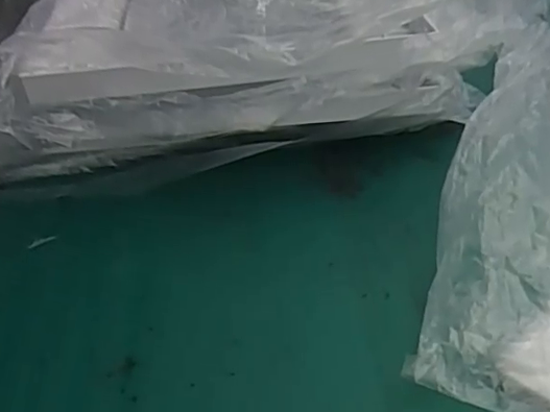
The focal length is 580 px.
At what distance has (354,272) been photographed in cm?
30.4

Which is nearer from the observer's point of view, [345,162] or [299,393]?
[299,393]

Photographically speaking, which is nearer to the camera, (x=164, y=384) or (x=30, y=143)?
(x=164, y=384)

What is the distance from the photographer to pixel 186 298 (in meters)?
0.30

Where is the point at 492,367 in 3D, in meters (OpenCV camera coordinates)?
(0.082, 0.061, 0.218)

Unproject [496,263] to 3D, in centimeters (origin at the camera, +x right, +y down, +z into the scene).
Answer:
(9.2, 2.4, 24.2)

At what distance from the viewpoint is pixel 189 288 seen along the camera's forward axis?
0.30m

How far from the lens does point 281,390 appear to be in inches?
9.96

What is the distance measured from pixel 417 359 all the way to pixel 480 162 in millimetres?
105

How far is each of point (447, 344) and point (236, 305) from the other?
0.11 metres

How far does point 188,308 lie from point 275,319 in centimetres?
4.5

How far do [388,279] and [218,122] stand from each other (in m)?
0.14

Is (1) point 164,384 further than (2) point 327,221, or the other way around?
(2) point 327,221

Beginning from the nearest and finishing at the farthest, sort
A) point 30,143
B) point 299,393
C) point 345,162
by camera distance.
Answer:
point 299,393 < point 30,143 < point 345,162

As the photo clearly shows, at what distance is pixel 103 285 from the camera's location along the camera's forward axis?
312 mm

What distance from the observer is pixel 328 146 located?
38.2 cm

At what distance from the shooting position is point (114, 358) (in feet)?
0.89

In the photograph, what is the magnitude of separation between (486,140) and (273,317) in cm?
13.9

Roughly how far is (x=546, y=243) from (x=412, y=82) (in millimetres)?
139

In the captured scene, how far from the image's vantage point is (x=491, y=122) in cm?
30.6

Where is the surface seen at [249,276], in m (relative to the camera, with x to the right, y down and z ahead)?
(-0.013, 0.038, 0.308)

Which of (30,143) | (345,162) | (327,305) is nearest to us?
(327,305)

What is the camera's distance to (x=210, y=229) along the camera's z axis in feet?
1.10
